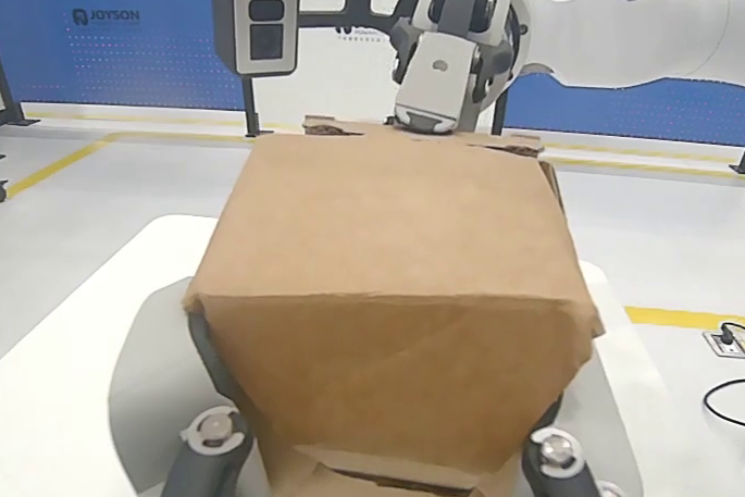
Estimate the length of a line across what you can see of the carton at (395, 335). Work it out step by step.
Actual span ≈ 6.8 cm
Endpoints: (206, 317), (589, 354)
Span in the image = √((589 − 206)² + (354 − 317)²) = 385 px
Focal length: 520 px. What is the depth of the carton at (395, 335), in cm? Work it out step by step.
Depth = focal length × actual span / span in the image = 520 × 6.8 / 385 = 9.2 cm
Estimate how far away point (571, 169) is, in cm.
281.2
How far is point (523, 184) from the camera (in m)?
0.108
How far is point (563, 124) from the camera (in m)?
2.864
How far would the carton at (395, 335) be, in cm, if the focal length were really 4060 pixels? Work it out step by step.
Depth = focal length × actual span / span in the image = 4060 × 6.8 / 385 = 71.7 cm
